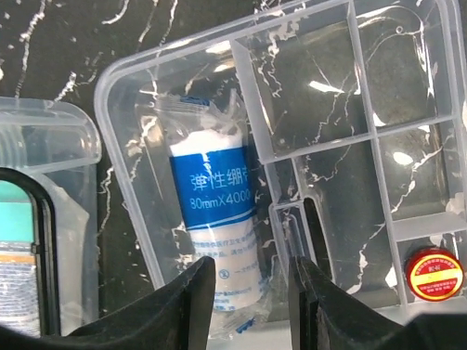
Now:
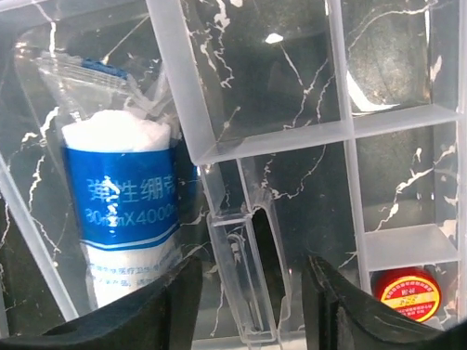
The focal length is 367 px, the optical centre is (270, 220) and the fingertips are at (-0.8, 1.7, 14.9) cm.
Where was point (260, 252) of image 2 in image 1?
[310, 228]
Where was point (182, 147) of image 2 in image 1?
[252, 147]
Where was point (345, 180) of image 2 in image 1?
[373, 170]
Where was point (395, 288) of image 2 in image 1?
[422, 265]
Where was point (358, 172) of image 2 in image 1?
[382, 163]
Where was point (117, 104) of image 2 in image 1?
[205, 124]
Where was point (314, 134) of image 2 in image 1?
[346, 134]
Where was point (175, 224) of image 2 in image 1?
[254, 204]
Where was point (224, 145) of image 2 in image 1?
[281, 146]
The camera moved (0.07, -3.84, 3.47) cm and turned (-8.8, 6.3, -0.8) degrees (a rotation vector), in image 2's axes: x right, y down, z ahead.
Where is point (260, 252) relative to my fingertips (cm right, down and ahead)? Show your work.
Match in image 1: (310, 228)
Lens distortion: small
Without the rotation = (310, 228) rotated by (8.8, -6.3, 0.8) degrees = (270, 172)
Disparity in y = 172 - 252 = -80 px
Pixels from centre = 172 - 220 = -48 px
Depth = (focal length * move down - pixels from centre * move ahead) / disparity = (367 * (-3.84) - (-48) * 3.47) / (-80) = (-1409.28 - (-166.56)) / (-80) = -1242.72 / (-80) = 15.5 cm
Right of the camera = (x - centre x) * depth / focal length = (260 - 270) * 15.5 / 367 = -0.4 cm
Down from the camera = (y - centre y) * depth / focal length = (252 - 220) * 15.5 / 367 = 1.4 cm
From the fingertips = (right, down, depth) - fingertips = (-0.4, 1.4, 15.5) - (-0.8, 1.7, 14.9) = (0.4, -0.3, 0.6) cm
If I closed now, would that point be between the fingertips? maybe
